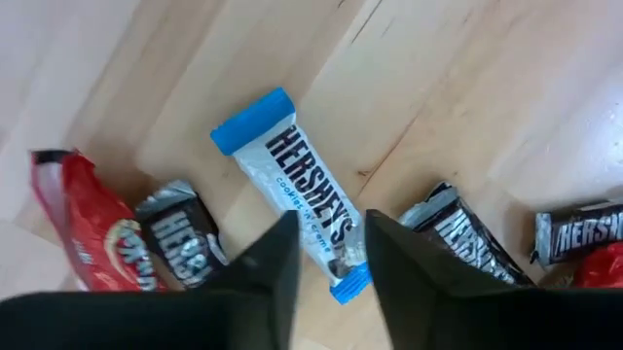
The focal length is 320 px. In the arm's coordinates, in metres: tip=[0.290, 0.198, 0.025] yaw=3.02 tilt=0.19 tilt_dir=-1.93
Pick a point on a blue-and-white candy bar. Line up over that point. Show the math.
Blue-and-white candy bar: at (291, 185)
Going straight down, the gripper lands at: (334, 213)
Error right in the image ~ -0.017 m
Error up in the image ~ 0.012 m
Image right, in the arm's axes = (cos(yaw), sin(yaw)) = (cos(3.02), sin(3.02)) = (-0.993, 0.121)
Image up, in the arm's axes = (-sin(yaw), cos(yaw)) = (-0.121, -0.993)
Move = error right * image right + error up * image up = -0.017 * (-0.993, 0.121) + 0.012 * (-0.121, -0.993) = (0.015, -0.014) m
Target = tip + move = (0.290, 0.198) + (0.015, -0.014) = (0.305, 0.184) m
Length of the move = sqrt(0.015**2 + (-0.014)**2) = 0.021 m
Lined up already (within 0.02 m)? 0.021 >= 0.02, so no
